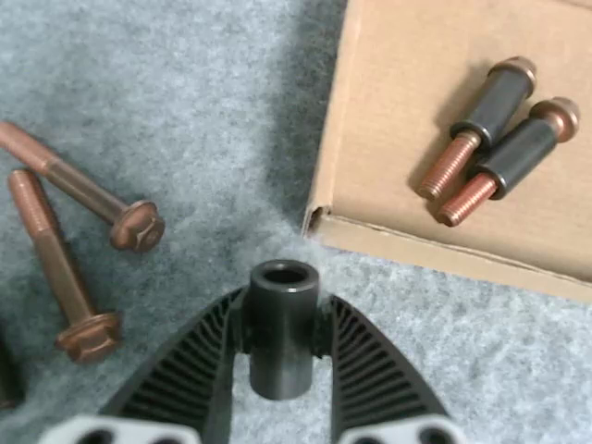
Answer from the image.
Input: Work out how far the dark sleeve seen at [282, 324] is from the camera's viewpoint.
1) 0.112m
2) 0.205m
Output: 1
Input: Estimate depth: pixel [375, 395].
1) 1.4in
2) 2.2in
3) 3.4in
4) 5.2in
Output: 3
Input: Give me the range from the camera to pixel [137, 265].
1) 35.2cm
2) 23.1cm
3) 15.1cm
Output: 3
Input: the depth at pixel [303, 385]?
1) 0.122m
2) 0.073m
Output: 1
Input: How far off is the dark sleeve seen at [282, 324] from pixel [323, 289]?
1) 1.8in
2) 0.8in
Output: 1
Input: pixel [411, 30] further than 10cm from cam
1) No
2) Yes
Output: 2
